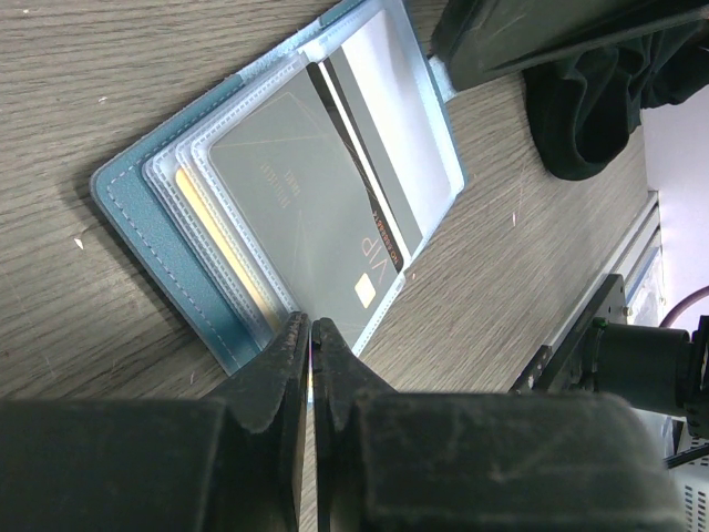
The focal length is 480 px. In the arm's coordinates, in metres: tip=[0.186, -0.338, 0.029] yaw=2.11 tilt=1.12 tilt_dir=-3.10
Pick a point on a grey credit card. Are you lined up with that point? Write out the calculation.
Grey credit card: at (285, 160)
Going straight down, the gripper lands at: (273, 323)
Offset right in the image: about -0.010 m (measured parallel to the ground, though from here the point appears right of the landing spot)
Offset up in the image: about 0.049 m
Image right, in the arm's axes = (cos(yaw), sin(yaw)) = (cos(2.11), sin(2.11)) = (-0.513, 0.858)
Image up, in the arm's axes = (-sin(yaw), cos(yaw)) = (-0.858, -0.513)
Move = offset right * image right + offset up * image up = -0.010 * (-0.513, 0.858) + 0.049 * (-0.858, -0.513) = (-0.037, -0.034) m
Goal = tip + move = (0.186, -0.338) + (-0.037, -0.034) = (0.149, -0.372) m
Length of the move = sqrt((-0.037)^2 + (-0.034)^2) = 0.050 m
Lined up (within 0.02 m)? 0.050 >= 0.02, so no
